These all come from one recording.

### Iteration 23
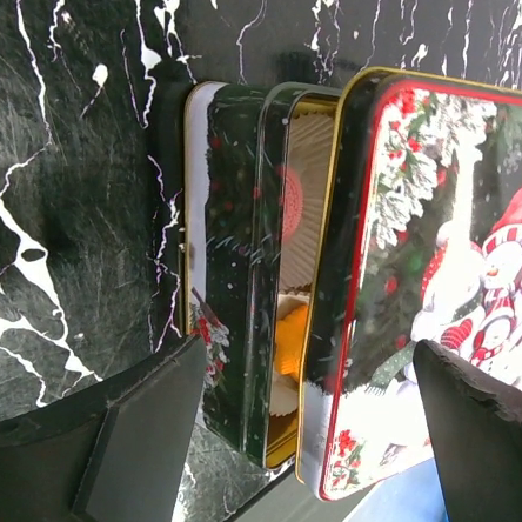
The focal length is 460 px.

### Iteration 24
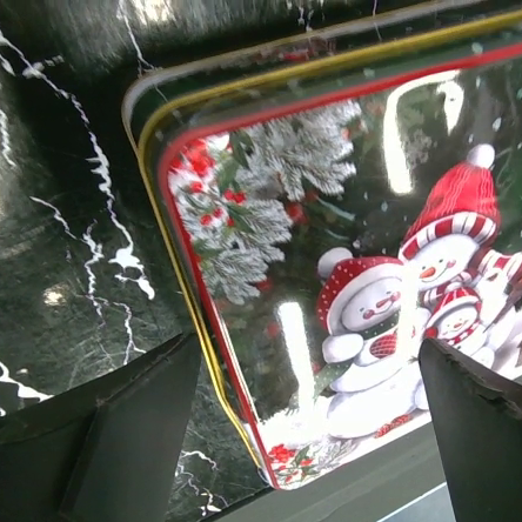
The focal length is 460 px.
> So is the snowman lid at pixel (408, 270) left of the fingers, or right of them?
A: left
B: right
B
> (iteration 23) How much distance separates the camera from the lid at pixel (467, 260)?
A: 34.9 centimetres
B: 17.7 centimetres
B
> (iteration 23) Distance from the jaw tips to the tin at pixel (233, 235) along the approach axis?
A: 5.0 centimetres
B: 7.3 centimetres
A
